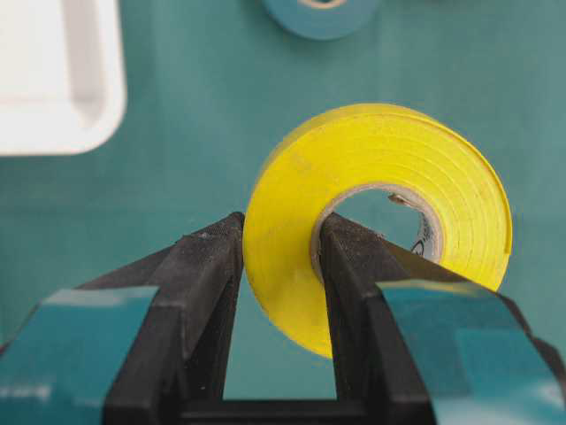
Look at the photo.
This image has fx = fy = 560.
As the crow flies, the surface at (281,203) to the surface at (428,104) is 22.8 centimeters.
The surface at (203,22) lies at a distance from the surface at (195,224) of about 12.3 centimeters.
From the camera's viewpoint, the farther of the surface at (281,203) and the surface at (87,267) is the surface at (87,267).
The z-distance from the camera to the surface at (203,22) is 33.3 centimeters.
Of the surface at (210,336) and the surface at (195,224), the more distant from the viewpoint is the surface at (195,224).
